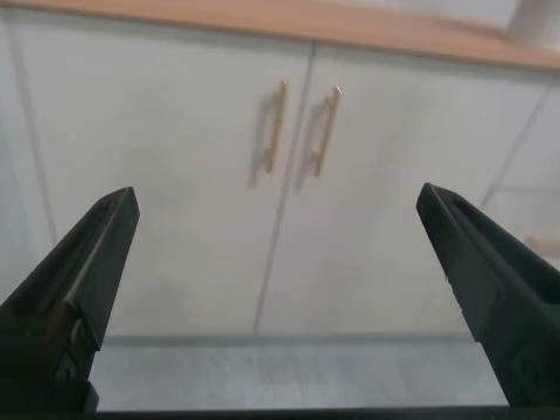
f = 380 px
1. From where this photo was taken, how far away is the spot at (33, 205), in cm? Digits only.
59.4
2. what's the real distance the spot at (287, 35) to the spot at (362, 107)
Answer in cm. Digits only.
16.9
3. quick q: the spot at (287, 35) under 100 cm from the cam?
yes
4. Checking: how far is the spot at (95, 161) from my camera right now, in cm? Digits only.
57.2
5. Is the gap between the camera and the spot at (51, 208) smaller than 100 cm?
yes
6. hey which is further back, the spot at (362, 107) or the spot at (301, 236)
spot at (301, 236)
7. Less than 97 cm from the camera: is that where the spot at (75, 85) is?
yes
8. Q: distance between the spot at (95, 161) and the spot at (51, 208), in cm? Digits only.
12.1
